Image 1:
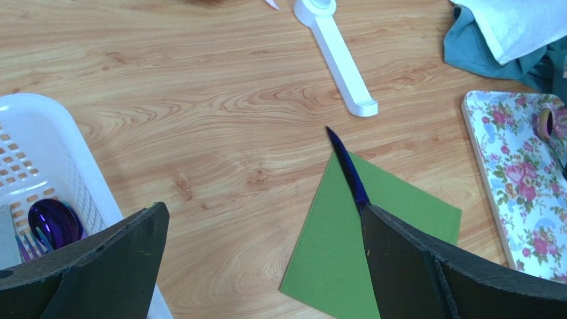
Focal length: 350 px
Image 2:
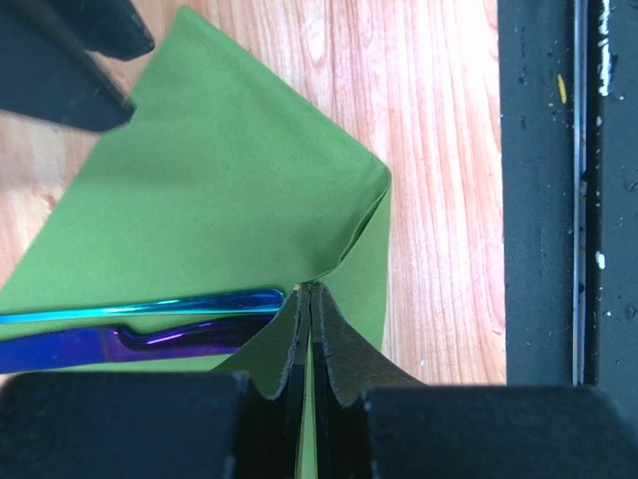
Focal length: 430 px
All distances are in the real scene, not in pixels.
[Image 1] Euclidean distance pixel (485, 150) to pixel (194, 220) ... 44.2 cm
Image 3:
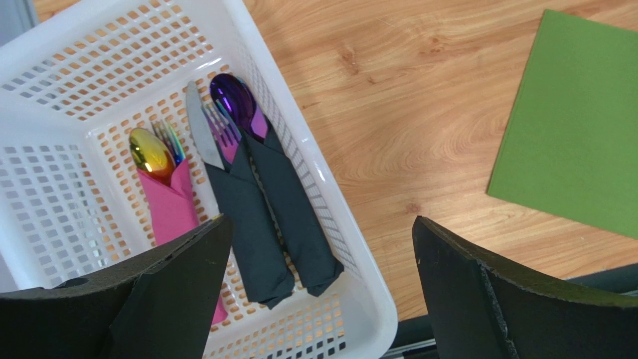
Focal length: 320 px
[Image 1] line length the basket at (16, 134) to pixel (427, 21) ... 60.7 cm
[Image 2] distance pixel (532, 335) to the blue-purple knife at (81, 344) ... 21.7 cm
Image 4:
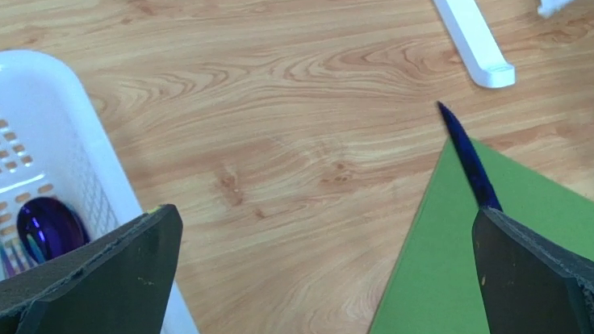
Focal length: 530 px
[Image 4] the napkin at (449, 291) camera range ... 41.5 cm
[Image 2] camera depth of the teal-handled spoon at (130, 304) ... 20.8 cm
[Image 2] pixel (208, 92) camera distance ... 18.8 cm
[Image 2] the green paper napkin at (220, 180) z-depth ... 19.4 cm
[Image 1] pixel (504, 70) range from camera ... 59.4 cm
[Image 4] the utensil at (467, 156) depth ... 45.6 cm
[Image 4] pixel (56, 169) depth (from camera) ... 38.8 cm
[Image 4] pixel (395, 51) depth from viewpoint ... 48.6 cm
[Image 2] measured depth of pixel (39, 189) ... 20.2 cm
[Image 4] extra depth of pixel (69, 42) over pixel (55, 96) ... 12.1 cm
